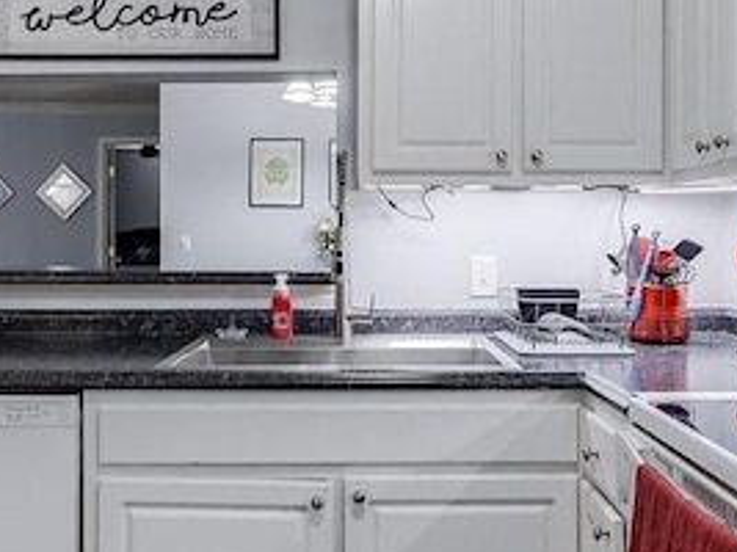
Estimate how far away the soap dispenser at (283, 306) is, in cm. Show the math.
Opposite edges: (282, 272), (282, 340)
Real size ~ 19.2 cm
Size in pixels = 340 - 272 = 68 px
Focal length ~ 900 px
Depth = focal length * real size / size in pixels = 900 * 19.2 / 68 = 254.1 cm
